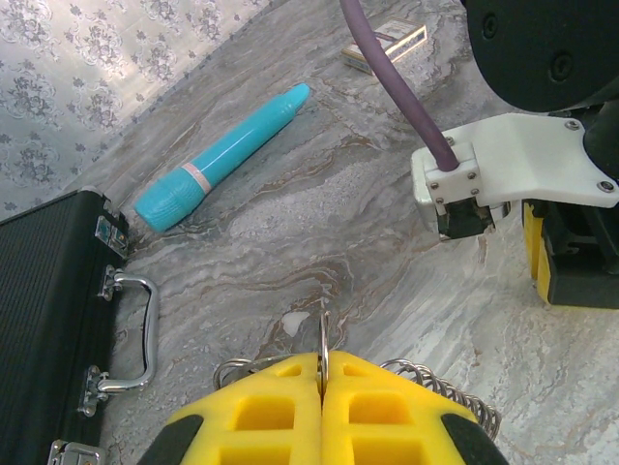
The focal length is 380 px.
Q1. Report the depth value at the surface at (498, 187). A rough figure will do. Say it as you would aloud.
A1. Fifteen centimetres.

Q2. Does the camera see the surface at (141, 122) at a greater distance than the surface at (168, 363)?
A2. Yes.

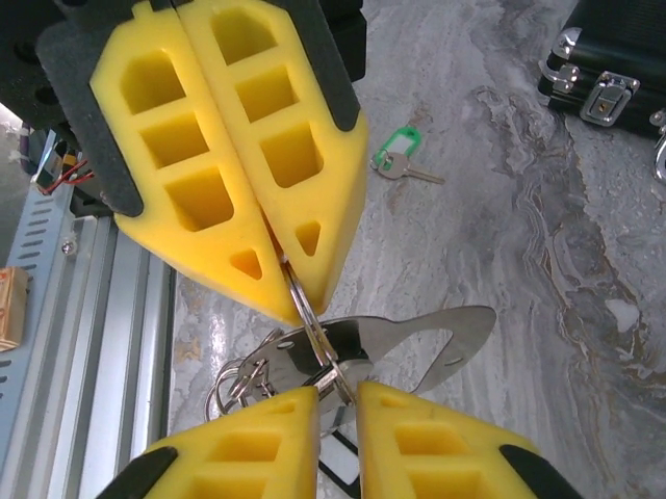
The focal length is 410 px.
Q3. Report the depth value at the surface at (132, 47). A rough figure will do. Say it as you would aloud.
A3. Seven centimetres.

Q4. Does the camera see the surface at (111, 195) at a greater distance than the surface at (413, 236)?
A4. No.

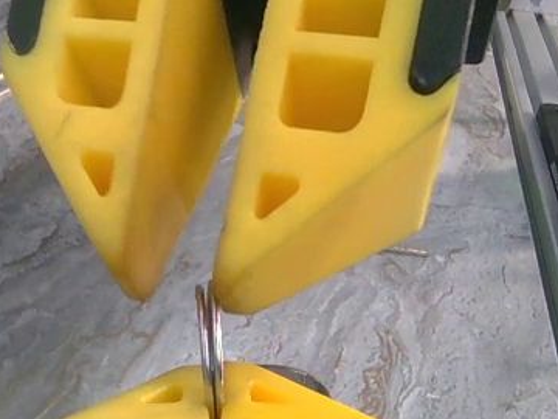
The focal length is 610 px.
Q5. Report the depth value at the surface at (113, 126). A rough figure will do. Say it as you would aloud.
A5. Eight centimetres.

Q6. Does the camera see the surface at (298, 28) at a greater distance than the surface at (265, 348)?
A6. No.

